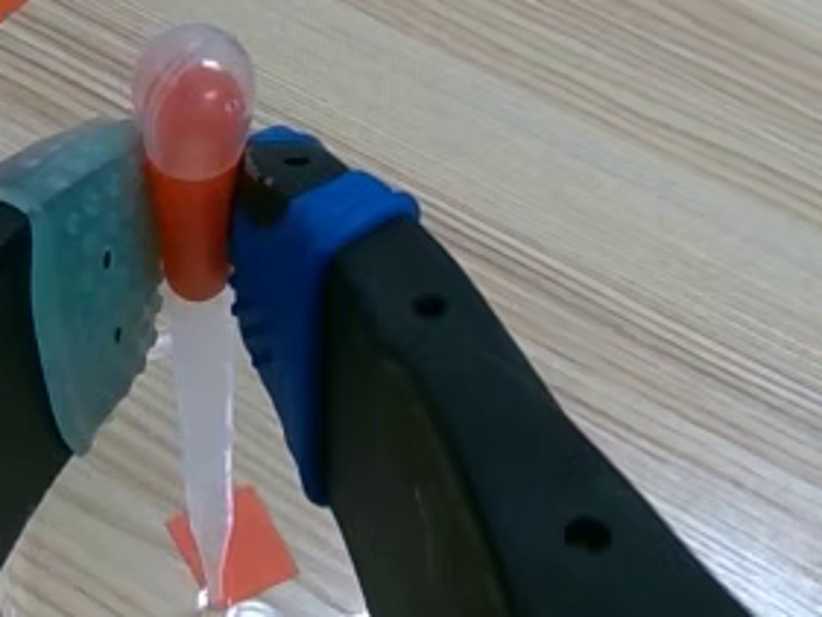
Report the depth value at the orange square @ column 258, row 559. 22.6 cm
